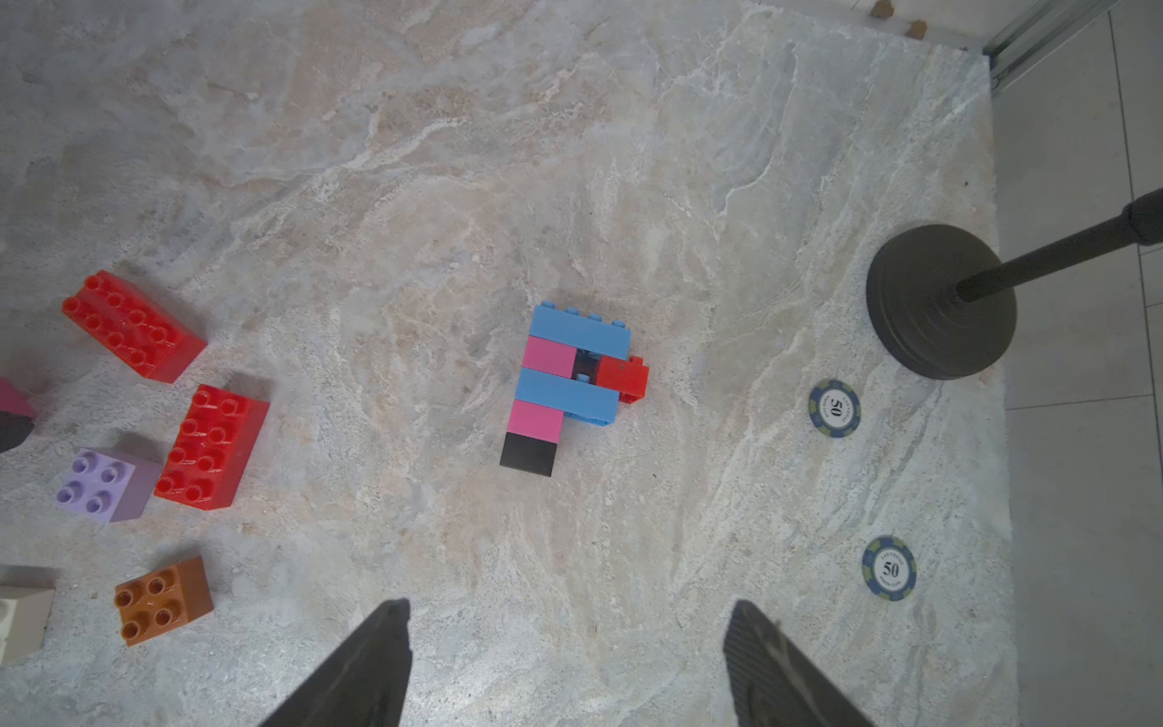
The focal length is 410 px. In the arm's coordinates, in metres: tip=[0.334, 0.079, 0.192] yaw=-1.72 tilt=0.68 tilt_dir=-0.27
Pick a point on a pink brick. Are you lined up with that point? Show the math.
Pink brick: at (535, 420)
Where the gripper would land, going straight down: (539, 527)
Offset right in the image ≈ -0.005 m
Offset up in the image ≈ 0.062 m
Image right, in the arm's axes = (cos(yaw), sin(yaw)) = (cos(-1.72), sin(-1.72)) = (-0.149, -0.989)
Image up, in the arm's axes = (-sin(yaw), cos(yaw)) = (0.989, -0.149)
Move = offset right * image right + offset up * image up = -0.005 * (-0.149, -0.989) + 0.062 * (0.989, -0.149) = (0.062, -0.004) m
New position = tip + move = (0.334, 0.079) + (0.062, -0.004) = (0.396, 0.075) m
Distance to move = sqrt(0.062^2 + (-0.004)^2) = 0.062 m
Lined up (within 0.02 m)? 0.062 >= 0.02, so no
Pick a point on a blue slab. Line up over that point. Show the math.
Blue slab: at (583, 400)
Where the gripper would land, going straight down: (539, 527)
Offset right in the image ≈ 0.024 m
Offset up in the image ≈ 0.073 m
Image right, in the arm's axes = (cos(yaw), sin(yaw)) = (cos(-1.72), sin(-1.72)) = (-0.149, -0.989)
Image up, in the arm's axes = (-sin(yaw), cos(yaw)) = (0.989, -0.149)
Move = offset right * image right + offset up * image up = 0.024 * (-0.149, -0.989) + 0.073 * (0.989, -0.149) = (0.069, -0.035) m
New position = tip + move = (0.334, 0.079) + (0.069, -0.035) = (0.403, 0.044) m
Distance to move = sqrt(0.069^2 + (-0.035)^2) = 0.077 m
Lined up before moving (within 0.02 m)? 0.077 >= 0.02, so no
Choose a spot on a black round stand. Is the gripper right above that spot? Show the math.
Black round stand: at (942, 304)
Where the gripper would land, going straight down: (539, 527)
Offset right in the image ≈ 0.296 m
Offset up in the image ≈ 0.151 m
Image right, in the arm's axes = (cos(yaw), sin(yaw)) = (cos(-1.72), sin(-1.72)) = (-0.149, -0.989)
Image up, in the arm's axes = (-sin(yaw), cos(yaw)) = (0.989, -0.149)
Move = offset right * image right + offset up * image up = 0.296 * (-0.149, -0.989) + 0.151 * (0.989, -0.149) = (0.105, -0.315) m
New position = tip + move = (0.334, 0.079) + (0.105, -0.315) = (0.439, -0.236) m
Distance to move = sqrt(0.105^2 + (-0.315)^2) = 0.332 m
Lined up (within 0.02 m)? 0.332 >= 0.02, so no
